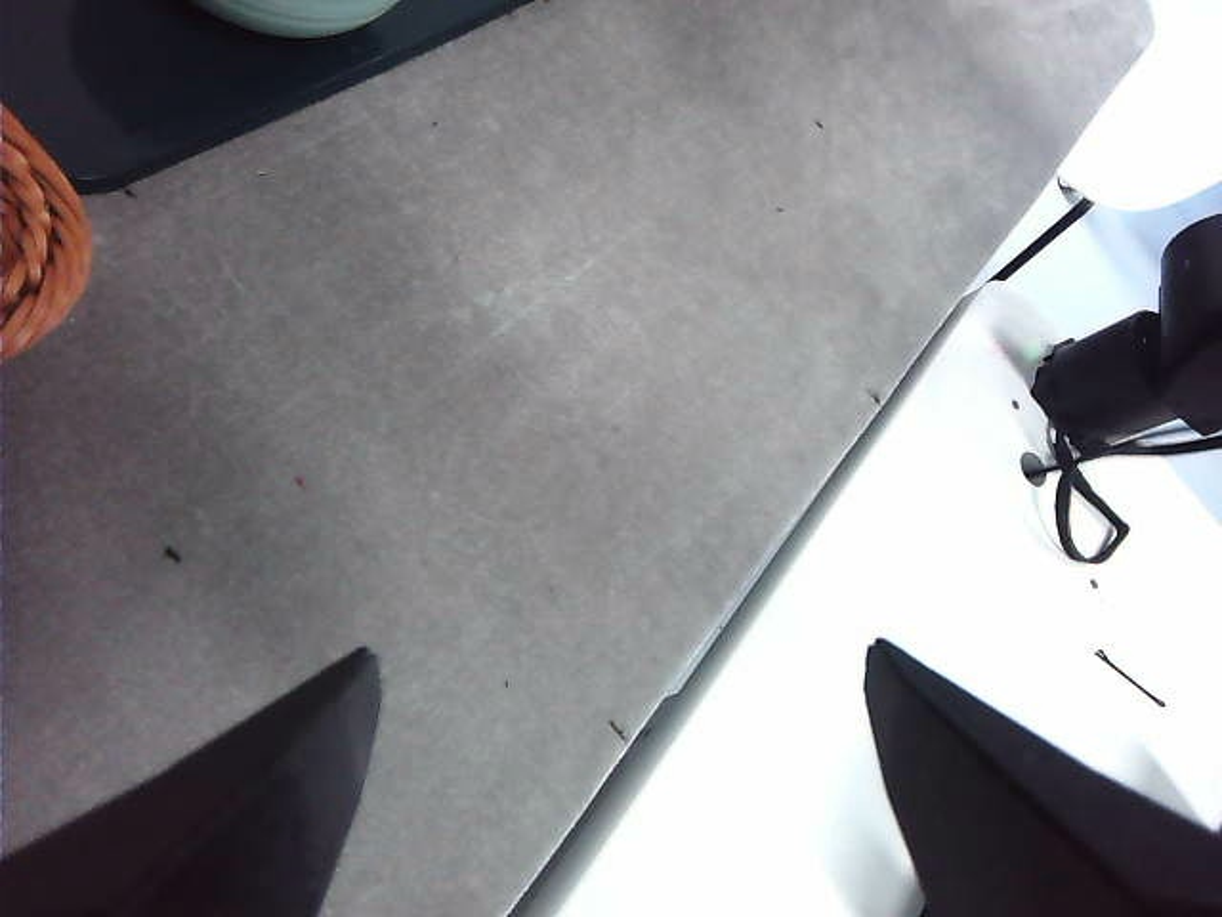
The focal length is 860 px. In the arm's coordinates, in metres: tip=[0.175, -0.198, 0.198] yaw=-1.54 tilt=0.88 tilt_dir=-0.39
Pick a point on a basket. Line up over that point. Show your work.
Basket: pixel (44, 228)
Where the gripper would land: (379, 770)
Offset right in the picture ≈ -0.108 m
Offset up in the picture ≈ 0.117 m
Picture right, in the arm's axes = (cos(yaw), sin(yaw)) = (cos(-1.54), sin(-1.54)) = (0.031, -1.000)
Picture up, in the arm's axes = (-sin(yaw), cos(yaw)) = (1.000, 0.031)
Move = offset right · picture right + offset up · picture up = -0.108 · (0.031, -1.000) + 0.117 · (1.000, 0.031) = (0.114, 0.112) m
New position = tip + move = (0.175, -0.198) + (0.114, 0.112) = (0.289, -0.086) m
Length of the move = √(0.114² + 0.112²) = 0.160 m
Lined up to begin with (within 0.02 m)? 0.160 ≥ 0.02, so no
